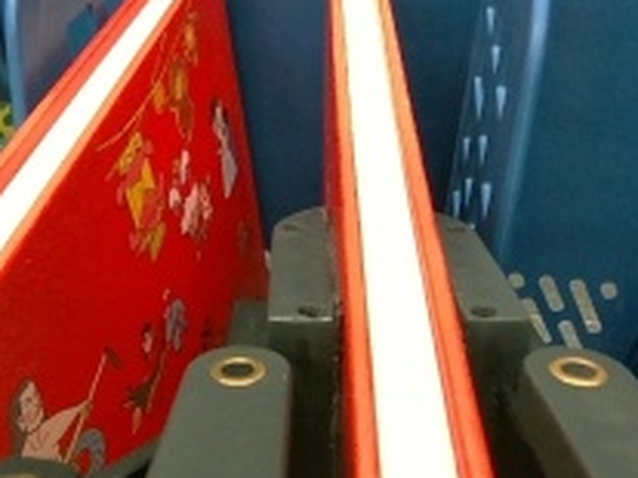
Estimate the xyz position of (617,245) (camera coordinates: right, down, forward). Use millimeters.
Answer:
(100, 2, 225)

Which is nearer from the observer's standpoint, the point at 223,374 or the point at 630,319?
the point at 223,374

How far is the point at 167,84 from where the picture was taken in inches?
5.34

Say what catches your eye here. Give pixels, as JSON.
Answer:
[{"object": "upright thin red hardcover book", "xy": [399, 235]}]

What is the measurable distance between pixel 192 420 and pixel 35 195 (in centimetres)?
3.6

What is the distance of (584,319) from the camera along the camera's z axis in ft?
0.82

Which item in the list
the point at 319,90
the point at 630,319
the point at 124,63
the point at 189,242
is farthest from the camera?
the point at 630,319

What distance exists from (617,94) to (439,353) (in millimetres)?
151

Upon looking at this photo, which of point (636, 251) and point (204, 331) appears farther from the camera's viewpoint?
point (636, 251)

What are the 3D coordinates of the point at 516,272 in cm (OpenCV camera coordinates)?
(7.0, 1.2, 23.9)

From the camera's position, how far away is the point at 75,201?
8.4cm

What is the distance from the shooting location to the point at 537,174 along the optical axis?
0.689 ft

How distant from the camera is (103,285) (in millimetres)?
109

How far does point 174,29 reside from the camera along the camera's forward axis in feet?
0.46

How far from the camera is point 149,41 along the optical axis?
0.13 metres

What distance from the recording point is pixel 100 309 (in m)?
0.11

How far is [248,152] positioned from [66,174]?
0.448 feet

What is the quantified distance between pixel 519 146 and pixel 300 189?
0.13m
